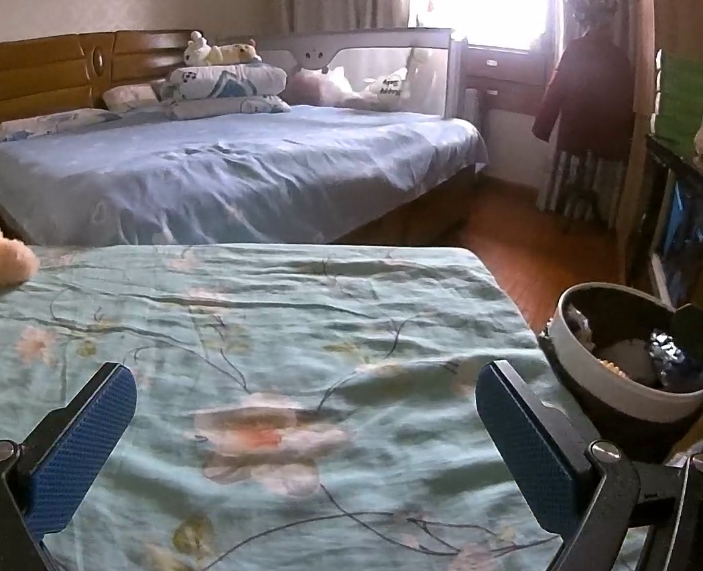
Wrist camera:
In this image, the surface at (454, 18) is behind the surface at (618, 220) by roughly 0.44 m.
The surface at (567, 165) lies at a distance from the surface at (618, 220) of about 0.46 m.
From the lens, the surface at (513, 217) is about 2.19 m away.
The camera sees the surface at (559, 27) at a depth of 1.88 m.
Between the surface at (71, 120) and the surface at (567, 165), the one that comes first in depth is the surface at (71, 120).
The surface at (307, 78) lies at roughly 2.20 m from the camera.
The estimated distance from the surface at (454, 18) to the surface at (513, 217) is 1.47 m.
